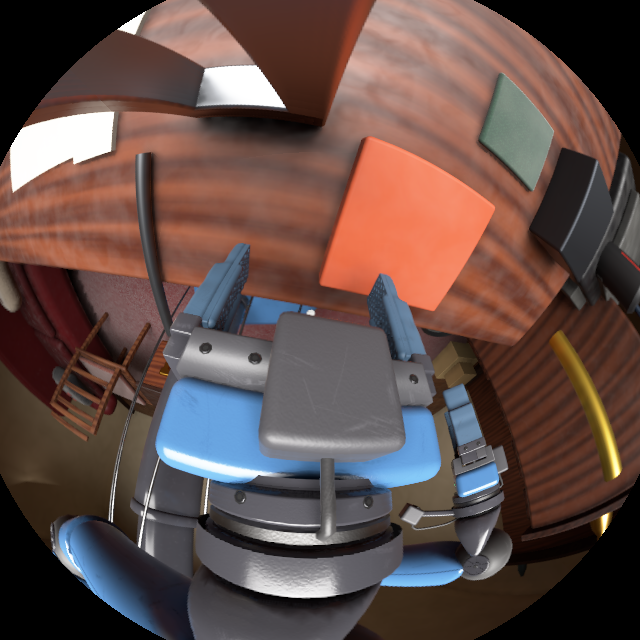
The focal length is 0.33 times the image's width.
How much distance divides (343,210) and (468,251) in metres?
0.131

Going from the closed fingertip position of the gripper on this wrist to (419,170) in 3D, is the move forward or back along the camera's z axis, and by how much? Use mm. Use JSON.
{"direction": "back", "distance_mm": 31}

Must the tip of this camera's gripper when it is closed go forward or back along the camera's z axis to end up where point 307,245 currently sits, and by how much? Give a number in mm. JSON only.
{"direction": "forward", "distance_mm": 38}

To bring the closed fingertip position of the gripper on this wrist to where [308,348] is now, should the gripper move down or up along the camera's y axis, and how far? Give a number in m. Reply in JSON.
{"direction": "down", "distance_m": 0.041}

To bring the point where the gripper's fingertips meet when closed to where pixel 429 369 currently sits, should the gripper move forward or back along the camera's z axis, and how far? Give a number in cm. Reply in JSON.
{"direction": "back", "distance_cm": 6.0}

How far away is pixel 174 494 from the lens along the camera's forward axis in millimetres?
275

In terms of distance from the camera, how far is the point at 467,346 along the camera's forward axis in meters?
1.493

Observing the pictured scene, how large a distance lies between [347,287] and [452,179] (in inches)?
5.50

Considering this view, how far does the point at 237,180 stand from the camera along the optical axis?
145mm

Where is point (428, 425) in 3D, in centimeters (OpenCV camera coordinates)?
(3.9, 3.8, 6.4)

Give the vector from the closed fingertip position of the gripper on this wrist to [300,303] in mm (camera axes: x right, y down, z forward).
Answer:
(-17, 16, 89)

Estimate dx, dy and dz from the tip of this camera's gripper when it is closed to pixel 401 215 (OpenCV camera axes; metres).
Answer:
(0.071, -0.050, -0.004)

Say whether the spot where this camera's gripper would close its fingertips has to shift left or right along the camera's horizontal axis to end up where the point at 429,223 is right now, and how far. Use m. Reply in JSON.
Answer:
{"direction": "right", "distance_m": 0.099}

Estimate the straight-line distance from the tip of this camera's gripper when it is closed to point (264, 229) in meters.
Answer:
0.071

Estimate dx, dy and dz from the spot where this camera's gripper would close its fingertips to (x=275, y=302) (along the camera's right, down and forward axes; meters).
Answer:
(-0.178, -0.037, 0.710)

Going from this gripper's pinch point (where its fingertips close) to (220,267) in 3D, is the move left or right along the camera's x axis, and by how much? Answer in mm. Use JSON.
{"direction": "left", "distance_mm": 52}

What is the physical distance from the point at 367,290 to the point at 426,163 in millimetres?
129

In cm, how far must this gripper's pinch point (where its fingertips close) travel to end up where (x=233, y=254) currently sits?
5.9

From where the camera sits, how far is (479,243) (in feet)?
0.601

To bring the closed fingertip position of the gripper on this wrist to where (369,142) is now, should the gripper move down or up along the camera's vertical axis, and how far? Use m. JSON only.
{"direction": "up", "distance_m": 0.090}
